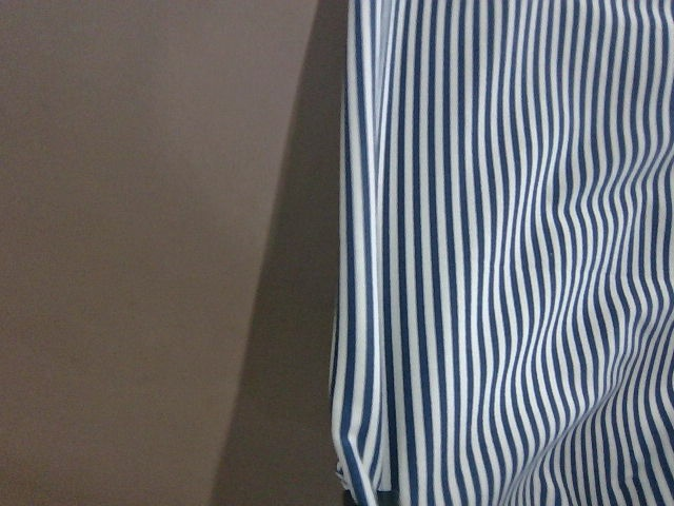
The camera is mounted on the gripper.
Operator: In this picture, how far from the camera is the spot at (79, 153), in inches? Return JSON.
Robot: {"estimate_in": 8.1}
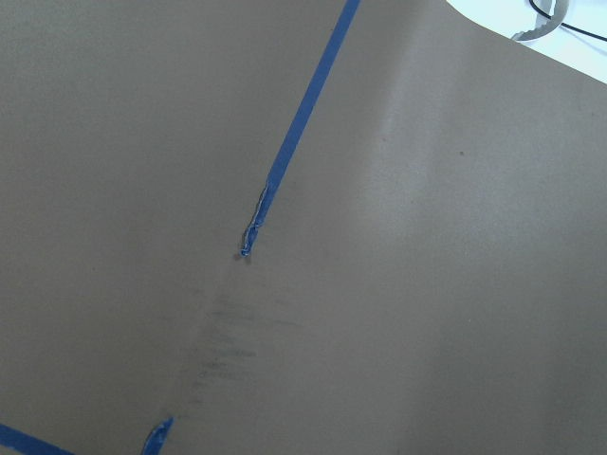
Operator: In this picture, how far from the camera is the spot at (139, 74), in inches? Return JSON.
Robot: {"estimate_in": 12.4}
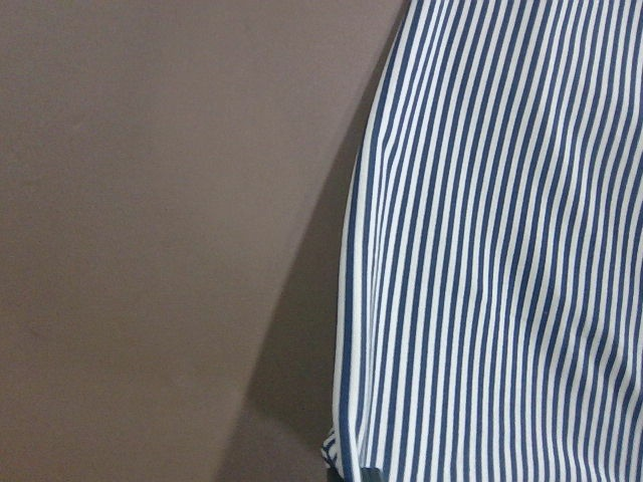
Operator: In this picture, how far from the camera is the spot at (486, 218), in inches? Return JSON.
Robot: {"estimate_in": 9.9}
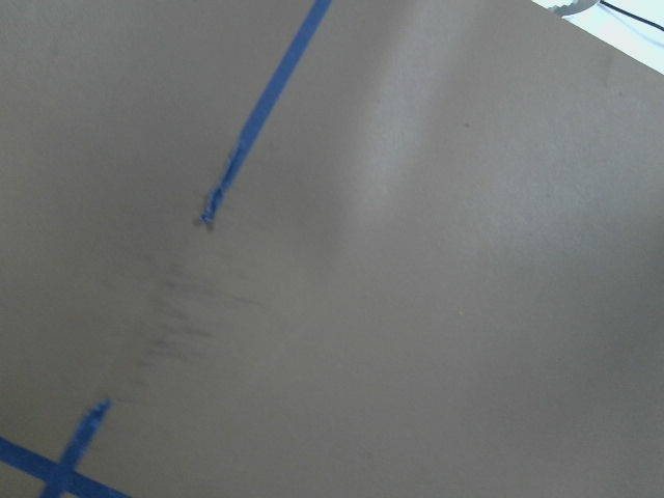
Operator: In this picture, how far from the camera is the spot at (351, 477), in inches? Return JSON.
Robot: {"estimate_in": 10.5}
